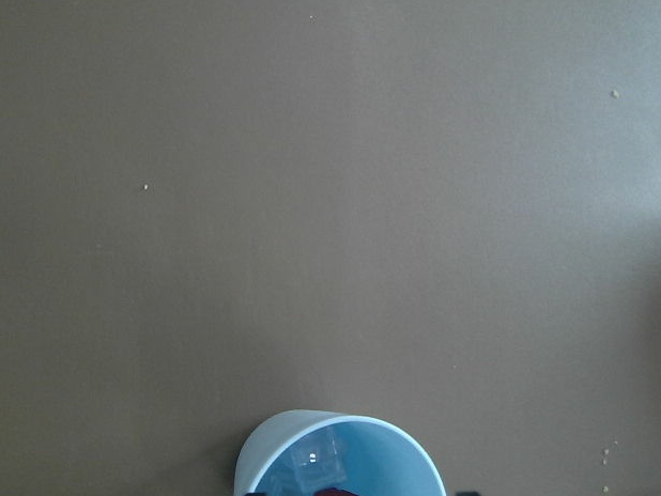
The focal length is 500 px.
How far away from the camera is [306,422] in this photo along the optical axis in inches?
7.50

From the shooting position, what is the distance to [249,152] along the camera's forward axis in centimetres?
26.1

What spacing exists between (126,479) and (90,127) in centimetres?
16.5

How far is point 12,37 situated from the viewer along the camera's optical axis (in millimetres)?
235

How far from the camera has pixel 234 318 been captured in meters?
0.247

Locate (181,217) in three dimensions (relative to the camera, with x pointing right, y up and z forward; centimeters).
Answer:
(-7.4, 1.5, 24.6)

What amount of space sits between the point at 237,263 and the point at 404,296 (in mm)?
93

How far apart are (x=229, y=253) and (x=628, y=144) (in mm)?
282

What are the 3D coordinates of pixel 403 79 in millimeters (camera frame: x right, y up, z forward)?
(44, 100, 297)

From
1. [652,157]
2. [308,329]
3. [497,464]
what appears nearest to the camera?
[308,329]

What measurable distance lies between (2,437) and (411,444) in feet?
0.565

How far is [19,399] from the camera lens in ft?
0.702

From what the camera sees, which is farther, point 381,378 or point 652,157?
point 652,157

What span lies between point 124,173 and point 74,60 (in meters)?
0.061

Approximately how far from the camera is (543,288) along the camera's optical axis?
0.999 ft

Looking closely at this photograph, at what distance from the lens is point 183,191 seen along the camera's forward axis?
0.814 ft

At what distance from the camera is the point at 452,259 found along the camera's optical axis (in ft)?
0.946

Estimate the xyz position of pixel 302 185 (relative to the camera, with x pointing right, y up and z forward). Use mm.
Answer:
(-15, 34, 267)

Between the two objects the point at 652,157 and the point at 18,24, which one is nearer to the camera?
the point at 18,24

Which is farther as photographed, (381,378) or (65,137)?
(381,378)

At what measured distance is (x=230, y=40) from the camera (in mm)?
267

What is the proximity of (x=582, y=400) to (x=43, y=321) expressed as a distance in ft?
0.976

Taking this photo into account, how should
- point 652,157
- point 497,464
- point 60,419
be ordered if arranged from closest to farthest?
point 60,419 → point 497,464 → point 652,157
